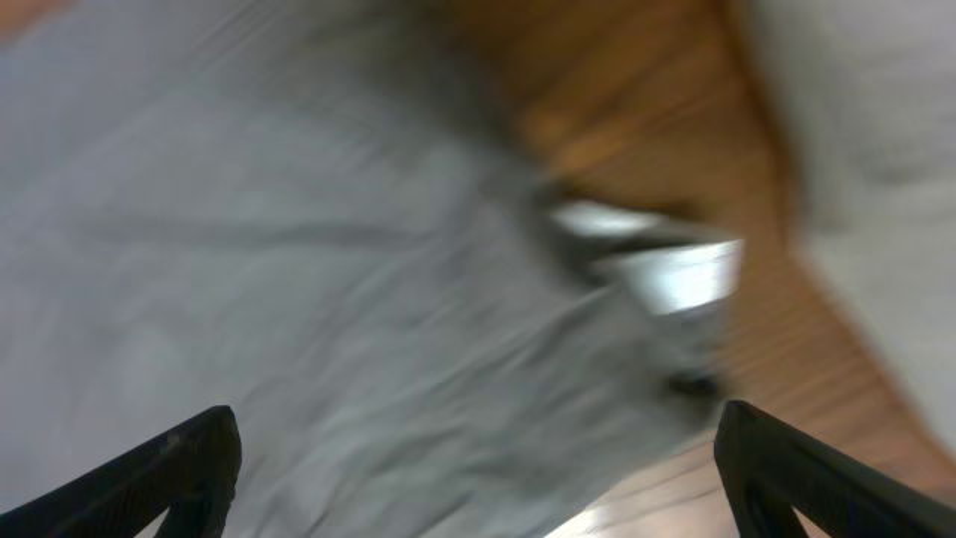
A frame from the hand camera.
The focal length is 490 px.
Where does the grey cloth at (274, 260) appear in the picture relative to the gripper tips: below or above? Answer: Above.
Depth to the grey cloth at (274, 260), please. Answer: 8.8 in.
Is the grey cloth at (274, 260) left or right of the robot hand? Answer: Left.
